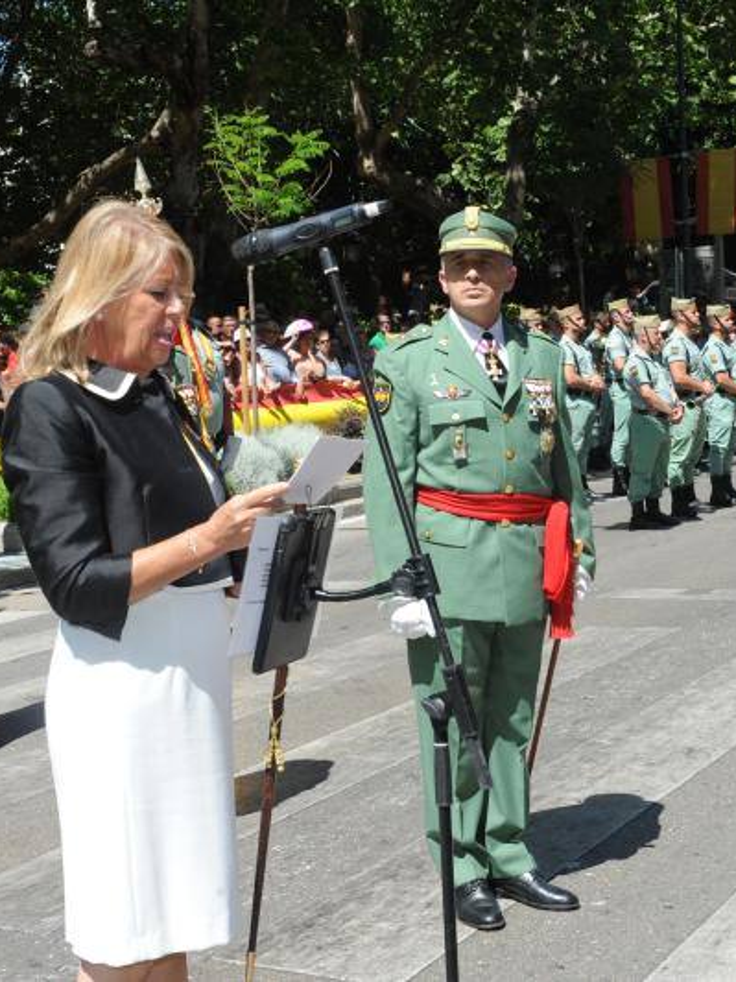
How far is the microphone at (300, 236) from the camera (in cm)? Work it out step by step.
Edges: (232, 254), (387, 208)
Physical span parallel to the image plane ≈ 32.5 cm
Span in the image = √((387 − 232)² + (254 − 208)²) = 162 px
Focal length ≈ 1650 px
Depth = focal length × physical span / span in the image = 1650 × 32.5 / 162 = 331.0 cm
